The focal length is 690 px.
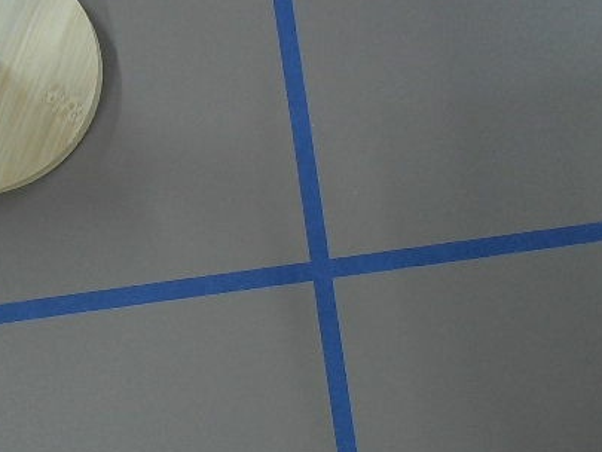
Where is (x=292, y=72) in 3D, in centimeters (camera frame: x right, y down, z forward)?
(-0.5, -8.1, 37.0)

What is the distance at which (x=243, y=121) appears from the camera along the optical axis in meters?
0.367

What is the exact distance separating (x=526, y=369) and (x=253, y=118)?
0.192 meters

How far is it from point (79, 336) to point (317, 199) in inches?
5.56

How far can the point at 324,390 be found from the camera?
0.349 m

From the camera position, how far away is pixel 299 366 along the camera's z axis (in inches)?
13.78

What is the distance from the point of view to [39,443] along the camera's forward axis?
343mm

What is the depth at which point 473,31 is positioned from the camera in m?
0.375

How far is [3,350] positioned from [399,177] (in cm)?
22.3

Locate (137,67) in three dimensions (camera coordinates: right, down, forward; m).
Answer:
(-0.087, -0.084, 0.370)

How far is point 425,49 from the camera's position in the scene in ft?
1.224

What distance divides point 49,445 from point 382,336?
0.178 metres

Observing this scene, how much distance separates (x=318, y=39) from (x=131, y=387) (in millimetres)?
206

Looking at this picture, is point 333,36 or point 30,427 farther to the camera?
point 333,36

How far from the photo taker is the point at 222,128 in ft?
1.201

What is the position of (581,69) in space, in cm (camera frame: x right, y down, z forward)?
(14.8, -8.3, 37.3)

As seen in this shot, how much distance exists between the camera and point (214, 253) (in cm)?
35.7

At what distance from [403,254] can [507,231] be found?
5.5cm

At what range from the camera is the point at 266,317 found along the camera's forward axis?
35.3cm
